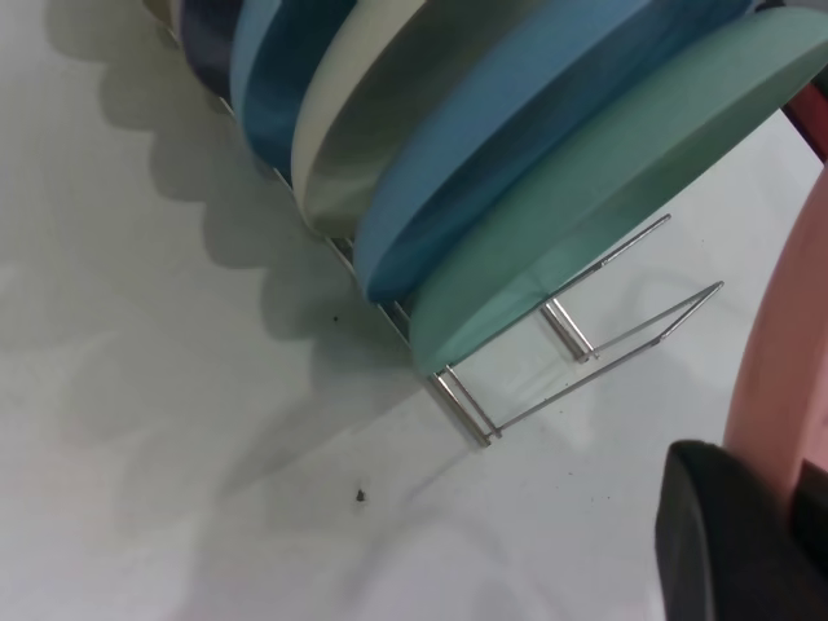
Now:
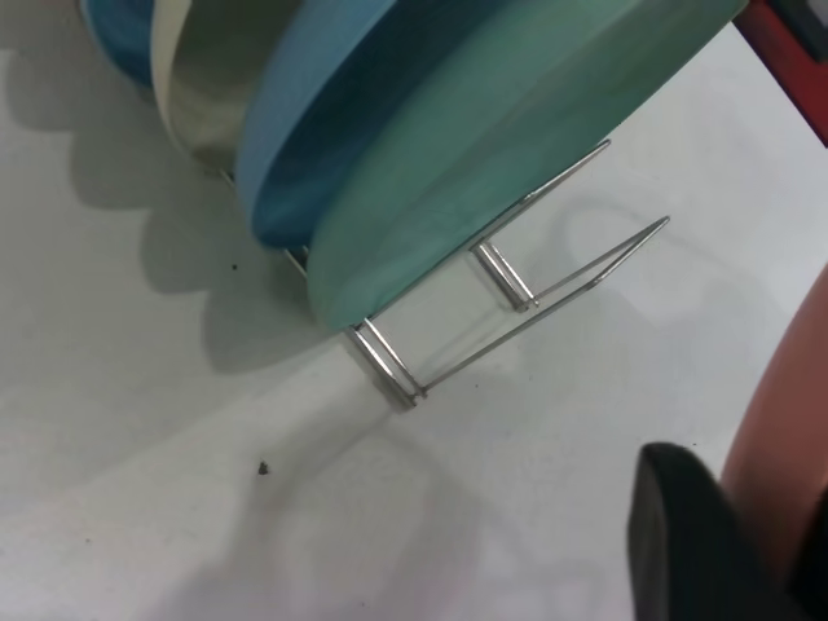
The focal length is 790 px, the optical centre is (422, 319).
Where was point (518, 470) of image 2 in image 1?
[582, 507]
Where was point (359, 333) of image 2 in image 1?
[440, 378]
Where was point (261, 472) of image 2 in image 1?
[359, 499]
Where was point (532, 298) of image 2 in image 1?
[592, 350]
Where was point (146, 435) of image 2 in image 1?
[263, 461]
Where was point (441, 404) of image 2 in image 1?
[513, 444]
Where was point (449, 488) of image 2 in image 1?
[521, 521]
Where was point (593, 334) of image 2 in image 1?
[649, 386]
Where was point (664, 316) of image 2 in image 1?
[714, 371]
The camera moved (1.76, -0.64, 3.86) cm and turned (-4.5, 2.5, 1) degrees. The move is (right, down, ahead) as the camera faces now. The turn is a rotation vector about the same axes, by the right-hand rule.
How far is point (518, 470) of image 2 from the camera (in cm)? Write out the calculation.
In image 1: (582, 507)
Lens distortion: small
With the camera's turn undone = (582, 507) rotated by (4.5, -2.5, -1) degrees = (547, 439)
Disparity in y = 439 - 470 = -31 px
Pixels from centre = 439 - 319 = 120 px
Depth = (focal length · move down - pixels from centre · move ahead) / disparity = (790 · (-0.64) - 120 · 3.86) / (-31) = (-505.6 - 463.2) / (-31) = -968.8 / (-31) = 31.3 cm
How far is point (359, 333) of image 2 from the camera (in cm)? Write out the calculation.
In image 1: (440, 378)
Lens distortion: small
With the camera's turn undone = (440, 378) rotated by (4.5, -2.5, -1) degrees = (406, 316)
Disparity in x = 406 - 359 = 47 px
Pixels from centre = 406 - 422 = -16 px
Depth = (focal length · move right - pixels from centre · move ahead) / disparity = (790 · 1.76 - (-16) · 3.86) / 47 = (1390.4 - (-61.76)) / 47 = 1452.16 / 47 = 30.9 cm
